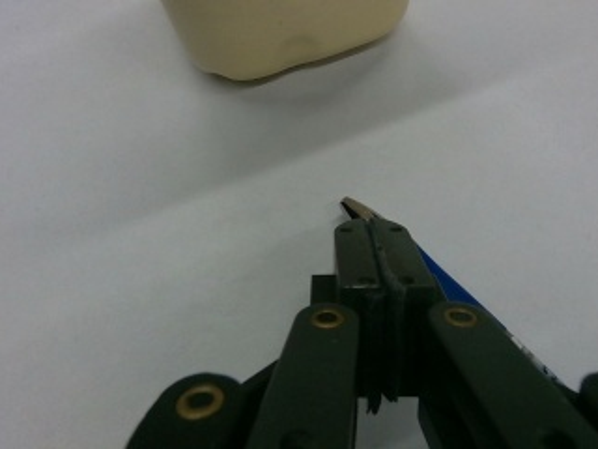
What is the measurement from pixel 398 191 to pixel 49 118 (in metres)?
0.12

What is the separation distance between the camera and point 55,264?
0.12 metres

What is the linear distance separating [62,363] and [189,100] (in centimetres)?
9.2

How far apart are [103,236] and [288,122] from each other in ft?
0.22

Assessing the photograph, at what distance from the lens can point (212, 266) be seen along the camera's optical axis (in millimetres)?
118

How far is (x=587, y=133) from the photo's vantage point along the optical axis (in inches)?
4.95

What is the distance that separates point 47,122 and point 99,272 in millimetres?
65

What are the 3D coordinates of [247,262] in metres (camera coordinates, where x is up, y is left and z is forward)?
(-0.011, 0.014, 0.118)

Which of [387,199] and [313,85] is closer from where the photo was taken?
[387,199]

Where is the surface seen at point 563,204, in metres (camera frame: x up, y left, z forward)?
(0.006, -0.080, 0.115)

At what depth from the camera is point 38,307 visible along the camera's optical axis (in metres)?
0.12

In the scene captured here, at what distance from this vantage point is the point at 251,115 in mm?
143

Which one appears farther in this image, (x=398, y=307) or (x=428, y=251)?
(x=428, y=251)

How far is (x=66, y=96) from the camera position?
0.510ft

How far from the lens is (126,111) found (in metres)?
0.15

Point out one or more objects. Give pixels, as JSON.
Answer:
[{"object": "pen", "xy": [447, 281]}]

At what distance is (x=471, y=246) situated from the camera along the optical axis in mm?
113
